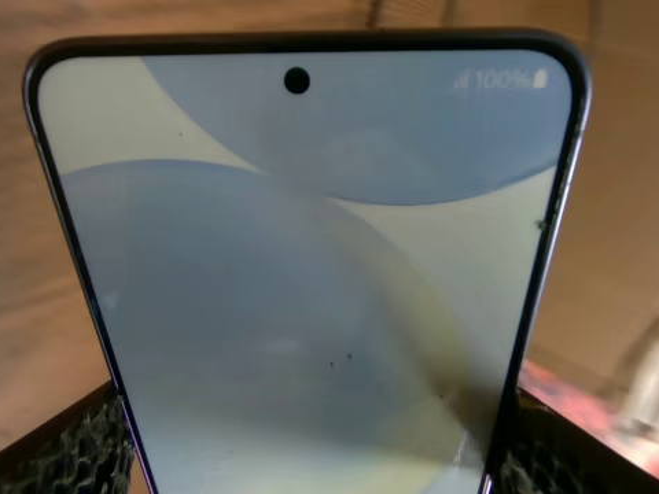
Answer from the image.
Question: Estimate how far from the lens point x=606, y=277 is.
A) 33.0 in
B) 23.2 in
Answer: A)

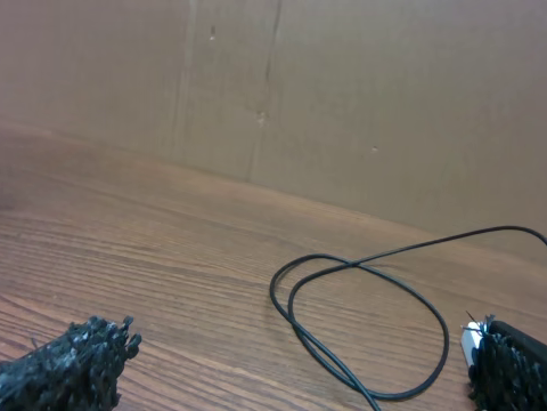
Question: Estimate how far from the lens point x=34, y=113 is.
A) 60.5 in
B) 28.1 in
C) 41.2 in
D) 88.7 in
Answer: B)

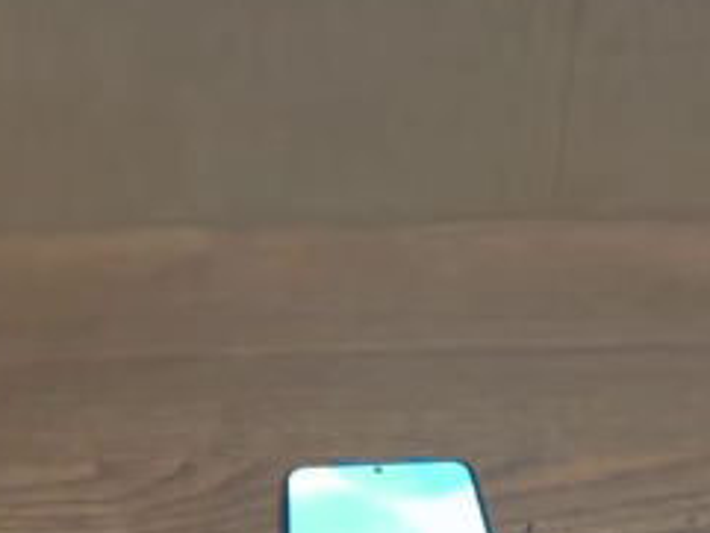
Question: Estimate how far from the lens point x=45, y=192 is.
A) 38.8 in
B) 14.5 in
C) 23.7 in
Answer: C)

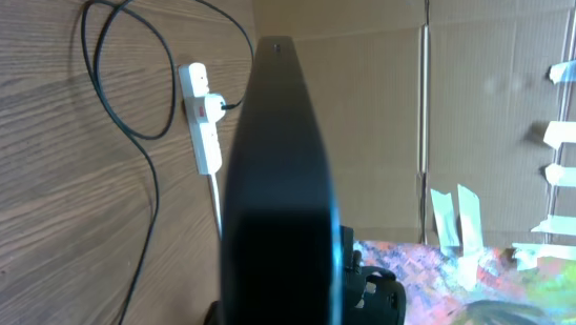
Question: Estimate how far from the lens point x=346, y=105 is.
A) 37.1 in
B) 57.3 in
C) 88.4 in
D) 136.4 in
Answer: A)

